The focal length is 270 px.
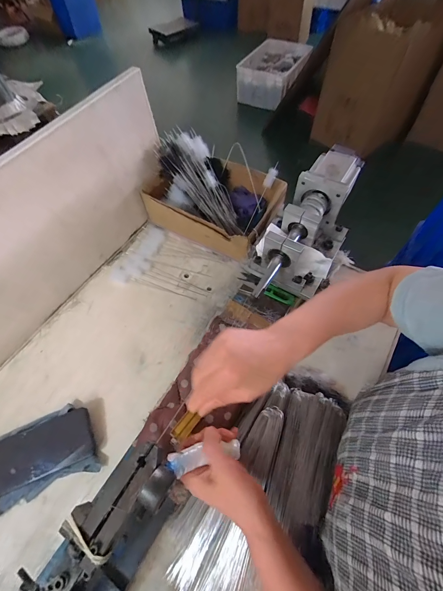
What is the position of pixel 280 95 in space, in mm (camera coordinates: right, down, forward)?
(485, -1636, 2222)

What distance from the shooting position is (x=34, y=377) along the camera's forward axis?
0.514 m

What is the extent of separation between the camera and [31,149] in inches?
16.57

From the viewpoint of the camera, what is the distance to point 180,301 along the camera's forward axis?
0.583 m

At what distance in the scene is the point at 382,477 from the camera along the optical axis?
24.8cm

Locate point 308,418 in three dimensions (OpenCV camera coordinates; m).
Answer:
(0.134, 0.190, 0.419)

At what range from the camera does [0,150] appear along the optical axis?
82.99 inches

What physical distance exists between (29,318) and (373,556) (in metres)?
0.602

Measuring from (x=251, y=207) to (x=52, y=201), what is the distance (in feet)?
1.310

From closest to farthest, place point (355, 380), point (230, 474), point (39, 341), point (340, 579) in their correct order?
point (340, 579) → point (230, 474) → point (355, 380) → point (39, 341)

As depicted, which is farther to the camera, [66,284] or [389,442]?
[66,284]

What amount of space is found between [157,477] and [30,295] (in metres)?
0.410

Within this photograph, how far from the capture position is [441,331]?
277 millimetres

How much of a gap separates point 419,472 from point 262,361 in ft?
0.497

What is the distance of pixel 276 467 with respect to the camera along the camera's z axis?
39.9 centimetres

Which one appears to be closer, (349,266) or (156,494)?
(156,494)

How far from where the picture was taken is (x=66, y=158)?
0.465m

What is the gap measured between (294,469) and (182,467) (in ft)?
0.589

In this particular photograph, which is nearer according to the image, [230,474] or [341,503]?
[341,503]

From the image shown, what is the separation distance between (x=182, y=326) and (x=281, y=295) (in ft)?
0.679

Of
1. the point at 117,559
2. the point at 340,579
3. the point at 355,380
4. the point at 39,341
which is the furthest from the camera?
the point at 39,341

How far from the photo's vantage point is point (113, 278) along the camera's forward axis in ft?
1.977

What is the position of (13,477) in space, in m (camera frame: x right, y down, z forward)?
(-0.324, 0.283, 0.424)
